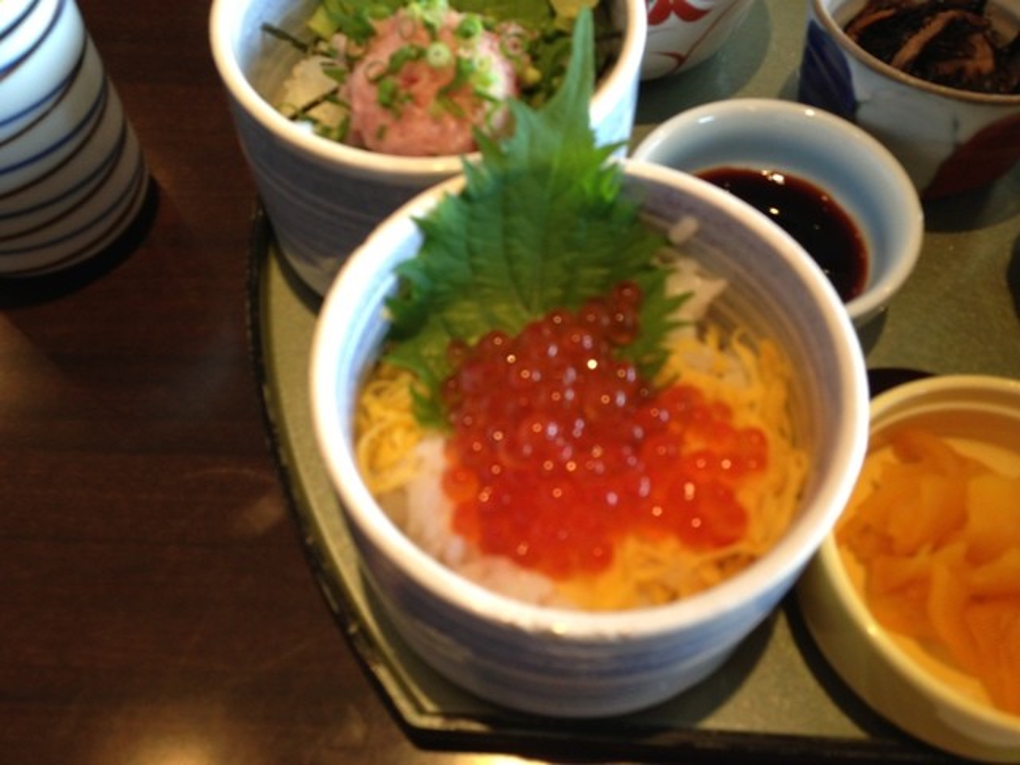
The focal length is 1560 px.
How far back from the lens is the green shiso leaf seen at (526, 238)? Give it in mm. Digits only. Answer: 331
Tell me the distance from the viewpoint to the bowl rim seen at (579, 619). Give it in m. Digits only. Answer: 0.268
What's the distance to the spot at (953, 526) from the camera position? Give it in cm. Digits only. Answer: 33.0
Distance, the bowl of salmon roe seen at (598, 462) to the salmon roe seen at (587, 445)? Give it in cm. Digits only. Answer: 0.5
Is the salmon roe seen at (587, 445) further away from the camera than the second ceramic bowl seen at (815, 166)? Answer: nope
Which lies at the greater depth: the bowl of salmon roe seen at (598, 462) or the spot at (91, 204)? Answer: spot at (91, 204)
